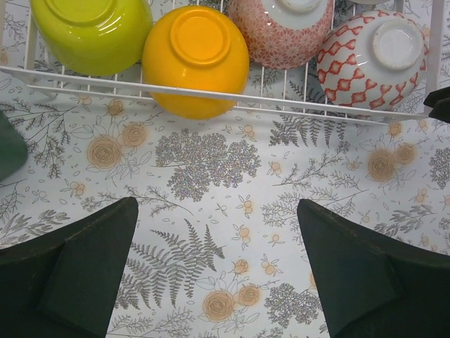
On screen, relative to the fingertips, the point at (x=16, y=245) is lower.
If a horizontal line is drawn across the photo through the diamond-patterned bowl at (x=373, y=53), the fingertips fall below it.
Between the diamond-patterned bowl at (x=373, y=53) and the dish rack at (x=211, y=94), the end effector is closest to the dish rack.
